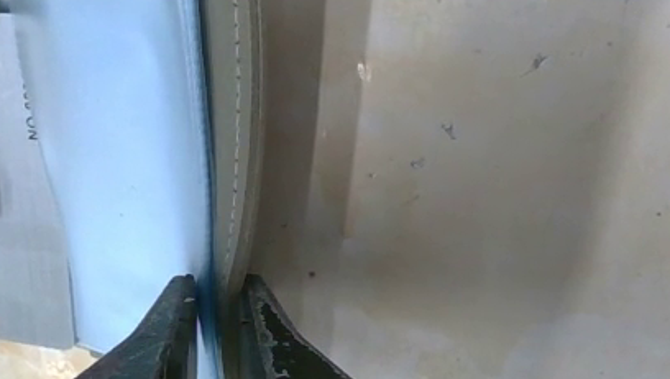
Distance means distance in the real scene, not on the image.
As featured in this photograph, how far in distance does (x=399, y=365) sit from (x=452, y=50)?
6.3cm

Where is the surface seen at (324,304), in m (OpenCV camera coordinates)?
(-0.003, 0.024, 0.148)

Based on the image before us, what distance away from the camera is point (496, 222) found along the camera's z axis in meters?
0.128

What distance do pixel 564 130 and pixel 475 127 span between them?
0.045 ft

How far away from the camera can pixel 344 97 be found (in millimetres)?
131

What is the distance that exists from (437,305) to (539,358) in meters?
0.020

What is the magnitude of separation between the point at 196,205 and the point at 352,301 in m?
0.037

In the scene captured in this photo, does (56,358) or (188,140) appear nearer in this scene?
(188,140)

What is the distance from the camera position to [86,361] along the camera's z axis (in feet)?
0.605

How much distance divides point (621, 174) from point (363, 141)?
1.67 inches

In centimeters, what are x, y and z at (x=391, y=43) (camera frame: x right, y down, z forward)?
(0.9, -2.5, 12.4)

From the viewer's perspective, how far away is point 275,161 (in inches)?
5.54

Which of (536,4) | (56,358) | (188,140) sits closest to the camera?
(536,4)

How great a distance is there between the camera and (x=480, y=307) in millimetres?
135

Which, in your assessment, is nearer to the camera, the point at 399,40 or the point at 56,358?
the point at 399,40

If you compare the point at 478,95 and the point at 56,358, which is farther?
the point at 56,358

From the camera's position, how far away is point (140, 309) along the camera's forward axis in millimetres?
158

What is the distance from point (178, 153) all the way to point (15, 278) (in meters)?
0.064

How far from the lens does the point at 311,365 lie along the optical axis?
0.096 m

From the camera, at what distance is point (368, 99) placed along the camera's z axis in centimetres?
12.9

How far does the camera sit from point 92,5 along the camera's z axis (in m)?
0.134

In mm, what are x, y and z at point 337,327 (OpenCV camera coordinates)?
(0, 28, 148)

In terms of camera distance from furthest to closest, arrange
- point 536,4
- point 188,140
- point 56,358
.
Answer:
point 56,358 > point 188,140 > point 536,4
